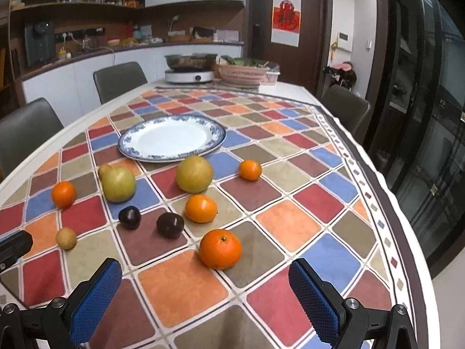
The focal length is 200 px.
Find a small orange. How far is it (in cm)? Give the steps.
Position in the image: (250, 170)
Edge pixels: (237, 170), (262, 170)
Size in pixels = 262 - 237 = 25 px
True size ≈ 3.6 cm
Depth = focal length * true size / size in pixels = 200 * 3.6 / 25 = 28.8 cm
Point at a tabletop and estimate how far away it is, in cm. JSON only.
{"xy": [327, 176], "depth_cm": 31.9}
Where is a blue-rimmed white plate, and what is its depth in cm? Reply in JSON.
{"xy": [133, 143], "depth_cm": 37.8}
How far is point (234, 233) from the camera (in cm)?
23.1
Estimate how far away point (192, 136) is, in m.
0.409
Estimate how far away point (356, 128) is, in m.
0.547
